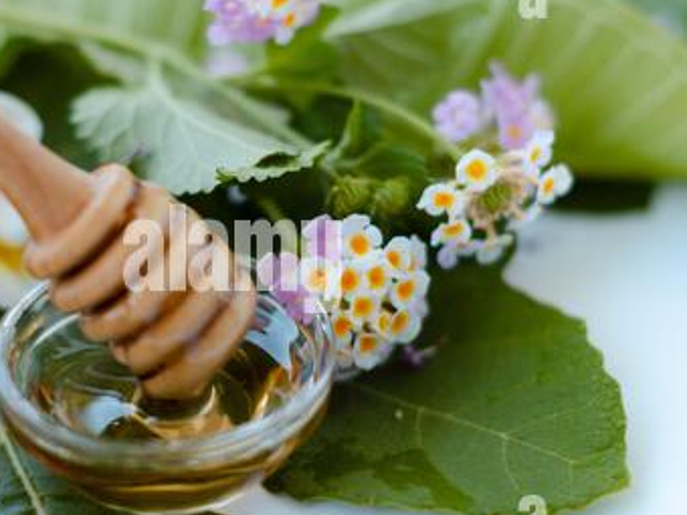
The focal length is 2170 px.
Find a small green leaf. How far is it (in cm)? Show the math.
Pixel: (473, 417)
Edge pixels: (275, 477), (611, 380)
Apparent span = sqrt((611 - 275)^2 + (477 - 380)^2) = 350 px
Physical span: about 8.1 cm
Distance = focal length * physical span / apparent span = 2170 * 8.1 / 350 = 50.2 cm
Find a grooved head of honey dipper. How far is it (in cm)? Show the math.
Pixel: (170, 293)
Edge pixels: (83, 209), (221, 366)
Apparent span = sqrt((221 - 83)^2 + (366 - 209)^2) = 209 px
Physical span: about 4.5 cm
Distance = focal length * physical span / apparent span = 2170 * 4.5 / 209 = 46.7 cm
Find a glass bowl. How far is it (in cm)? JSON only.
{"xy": [160, 459], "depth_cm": 45.4}
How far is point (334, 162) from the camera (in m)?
0.53
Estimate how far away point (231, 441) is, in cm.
45.8
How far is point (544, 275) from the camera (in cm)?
57.0
